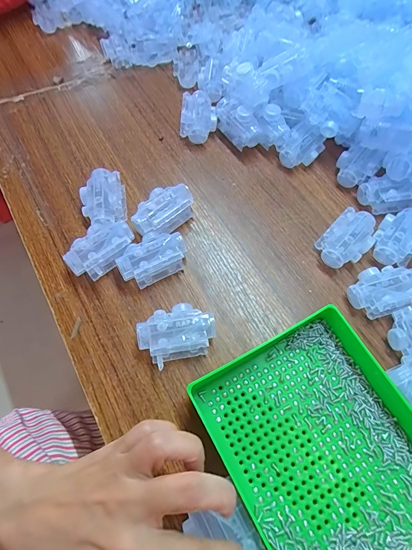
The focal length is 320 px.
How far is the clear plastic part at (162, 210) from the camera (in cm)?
34.8
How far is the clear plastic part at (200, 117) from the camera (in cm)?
41.7
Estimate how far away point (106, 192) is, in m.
0.333
